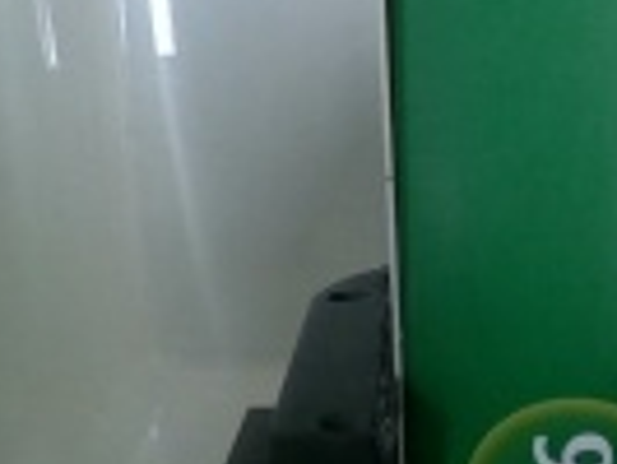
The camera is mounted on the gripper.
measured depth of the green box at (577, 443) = 8.0cm
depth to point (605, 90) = 7.6cm
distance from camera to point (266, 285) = 26.5cm
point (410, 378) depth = 8.3cm
